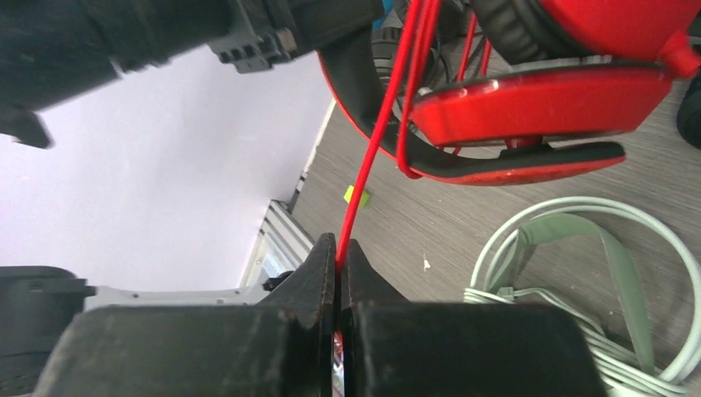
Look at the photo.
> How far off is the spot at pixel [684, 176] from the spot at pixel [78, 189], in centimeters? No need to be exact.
75 cm
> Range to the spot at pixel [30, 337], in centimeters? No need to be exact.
29 cm
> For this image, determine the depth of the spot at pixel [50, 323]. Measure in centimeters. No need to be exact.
30 cm
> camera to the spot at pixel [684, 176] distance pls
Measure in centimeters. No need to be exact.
28 cm
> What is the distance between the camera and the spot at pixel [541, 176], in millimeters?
130 mm
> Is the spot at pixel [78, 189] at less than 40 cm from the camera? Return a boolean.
False
